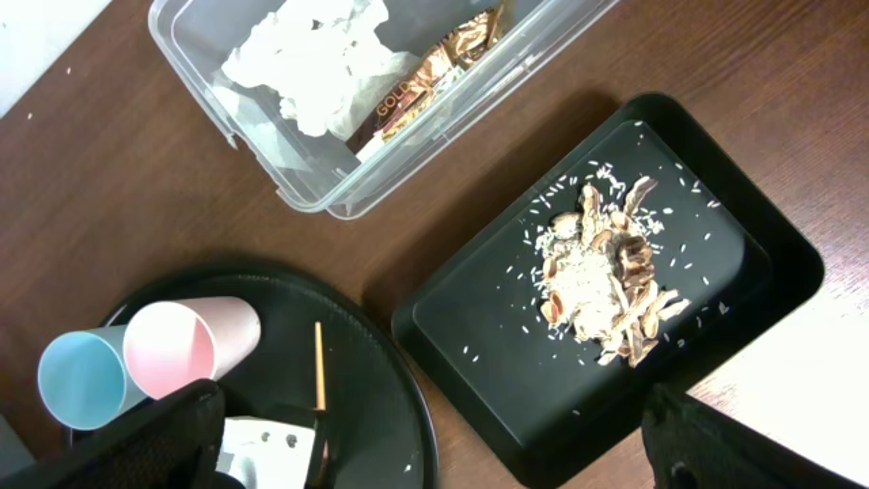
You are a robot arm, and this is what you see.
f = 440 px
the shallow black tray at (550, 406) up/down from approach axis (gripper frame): Down: 21 centimetres.
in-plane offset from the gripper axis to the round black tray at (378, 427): Left: 5 centimetres; down: 24 centimetres.
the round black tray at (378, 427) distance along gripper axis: 21 centimetres.
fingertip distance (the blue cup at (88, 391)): 38 centimetres.
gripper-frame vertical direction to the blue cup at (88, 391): Down.
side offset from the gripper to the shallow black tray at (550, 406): Right: 10 centimetres.
